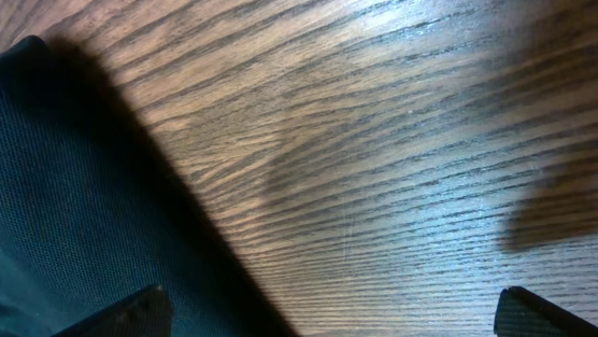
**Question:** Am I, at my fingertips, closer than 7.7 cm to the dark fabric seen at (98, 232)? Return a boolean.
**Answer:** false

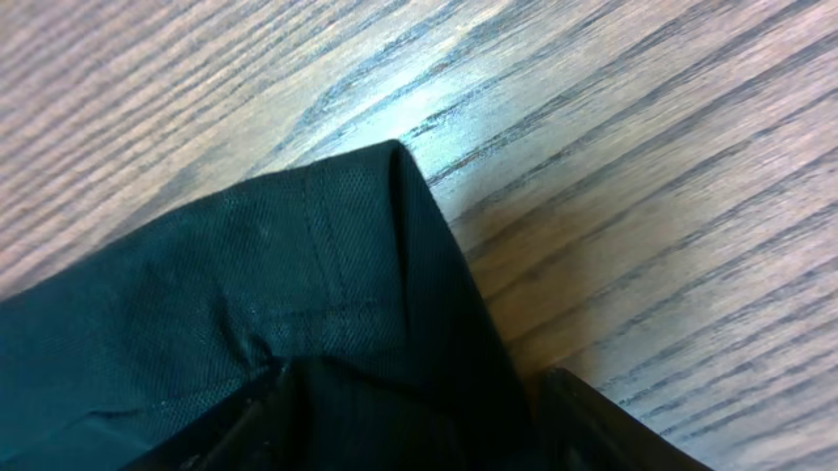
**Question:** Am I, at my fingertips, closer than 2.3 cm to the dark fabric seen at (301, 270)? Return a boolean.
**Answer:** false

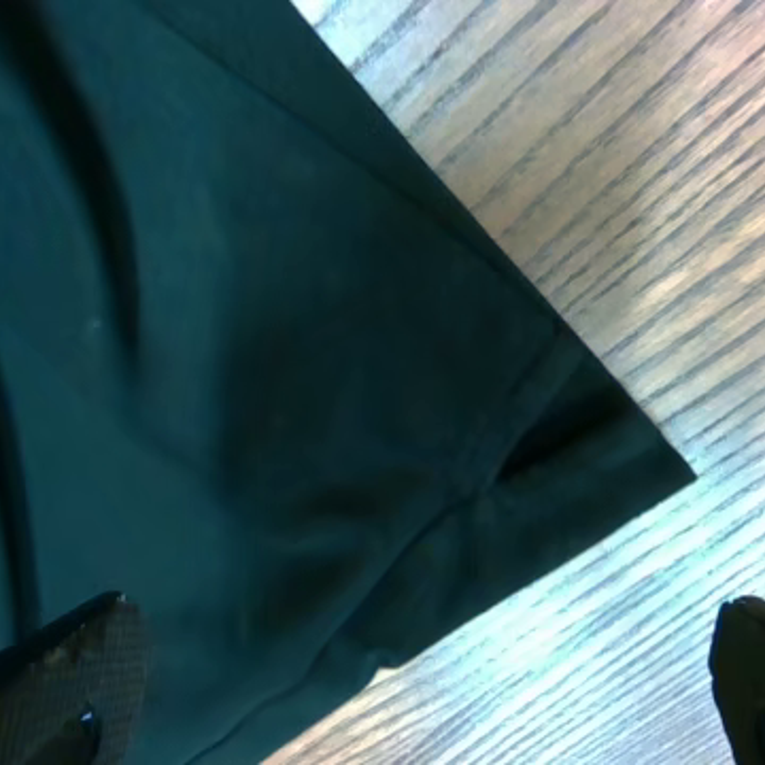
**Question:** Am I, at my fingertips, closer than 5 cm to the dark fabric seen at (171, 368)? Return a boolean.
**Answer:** false

